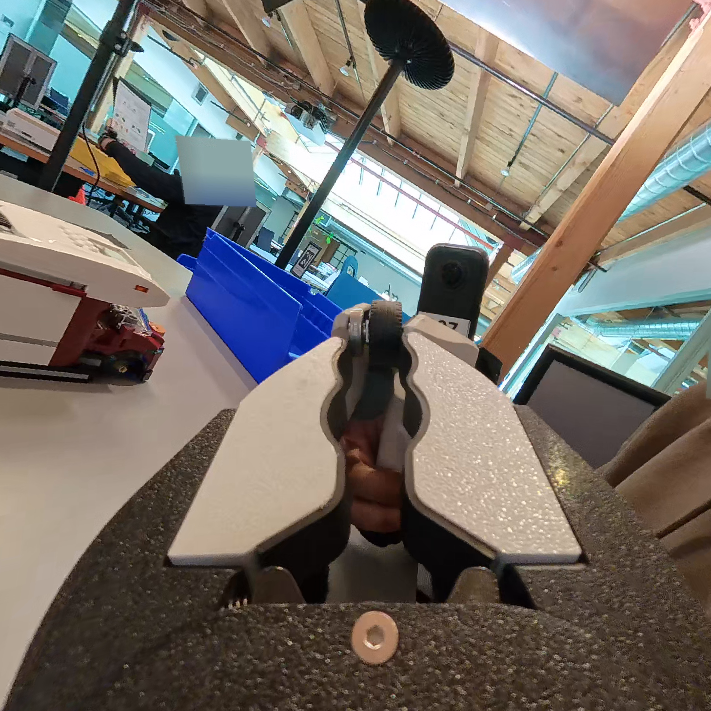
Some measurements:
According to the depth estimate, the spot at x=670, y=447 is 271 millimetres from the camera.
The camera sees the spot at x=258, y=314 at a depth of 461 millimetres.
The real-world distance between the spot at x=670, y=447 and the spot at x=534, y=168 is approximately 5553 millimetres.
